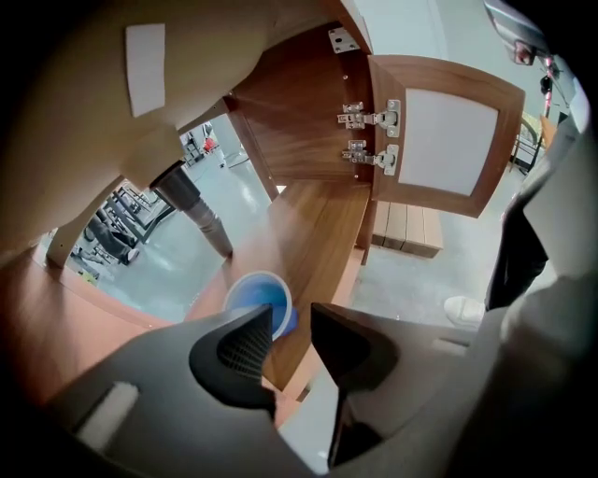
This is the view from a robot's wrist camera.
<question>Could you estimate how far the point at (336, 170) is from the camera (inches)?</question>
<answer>Around 12.3 in</answer>
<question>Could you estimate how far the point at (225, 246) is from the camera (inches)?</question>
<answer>Around 10.2 in</answer>
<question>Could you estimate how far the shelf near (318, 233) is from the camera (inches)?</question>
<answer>Around 9.9 in</answer>
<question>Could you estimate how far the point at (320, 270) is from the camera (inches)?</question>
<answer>Around 8.2 in</answer>
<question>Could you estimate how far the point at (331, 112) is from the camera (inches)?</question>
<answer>Around 8.4 in</answer>
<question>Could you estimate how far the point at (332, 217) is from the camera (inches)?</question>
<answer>Around 10.4 in</answer>
